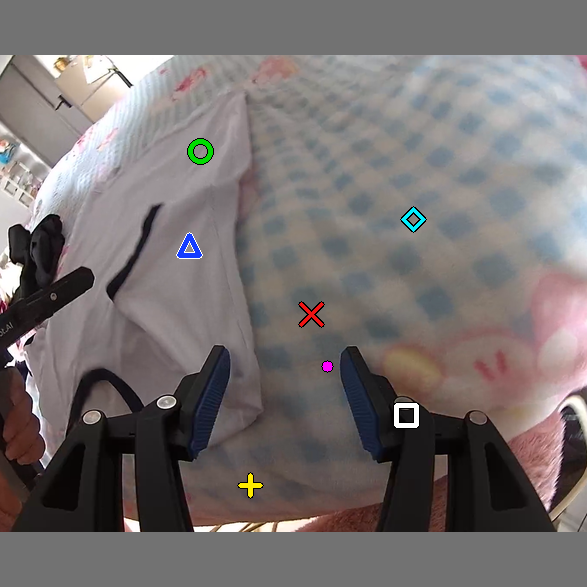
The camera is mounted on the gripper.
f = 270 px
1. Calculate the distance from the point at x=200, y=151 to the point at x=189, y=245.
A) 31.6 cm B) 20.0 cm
B
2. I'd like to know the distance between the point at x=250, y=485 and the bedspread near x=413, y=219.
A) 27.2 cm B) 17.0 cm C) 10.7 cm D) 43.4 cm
B
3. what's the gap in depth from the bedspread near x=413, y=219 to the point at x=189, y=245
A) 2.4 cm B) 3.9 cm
B
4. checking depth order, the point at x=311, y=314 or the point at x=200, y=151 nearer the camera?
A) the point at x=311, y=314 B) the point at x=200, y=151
A
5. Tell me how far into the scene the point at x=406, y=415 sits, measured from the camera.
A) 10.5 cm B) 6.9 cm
B
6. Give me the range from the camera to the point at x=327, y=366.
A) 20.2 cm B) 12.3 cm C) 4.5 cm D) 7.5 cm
B
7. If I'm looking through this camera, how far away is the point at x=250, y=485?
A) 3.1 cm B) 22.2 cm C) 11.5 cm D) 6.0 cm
C
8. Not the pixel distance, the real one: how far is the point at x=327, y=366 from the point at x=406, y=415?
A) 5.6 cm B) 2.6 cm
A
